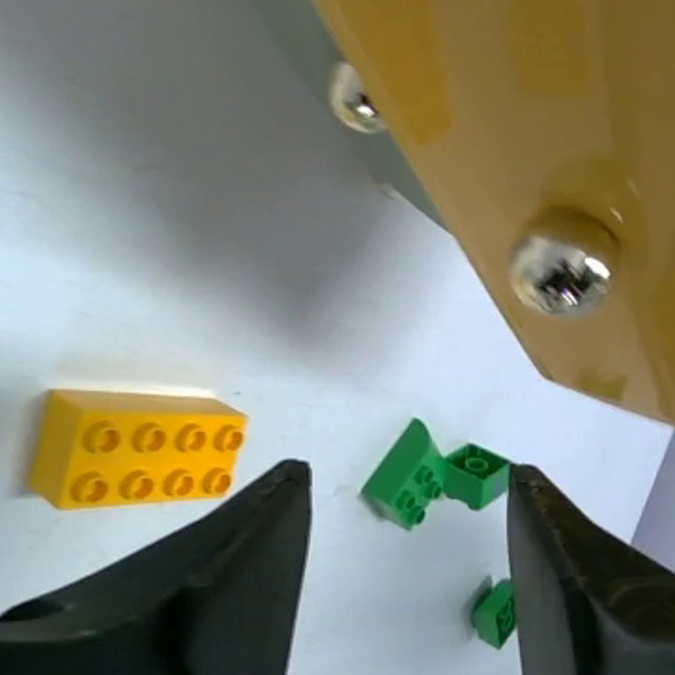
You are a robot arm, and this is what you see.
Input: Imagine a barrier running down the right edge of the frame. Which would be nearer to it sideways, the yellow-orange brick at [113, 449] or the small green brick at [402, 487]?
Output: the small green brick
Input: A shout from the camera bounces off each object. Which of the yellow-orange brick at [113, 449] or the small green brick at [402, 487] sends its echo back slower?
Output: the small green brick
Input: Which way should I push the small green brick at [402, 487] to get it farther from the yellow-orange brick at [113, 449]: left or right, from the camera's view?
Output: right
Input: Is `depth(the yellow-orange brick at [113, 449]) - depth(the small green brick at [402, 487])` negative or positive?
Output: negative
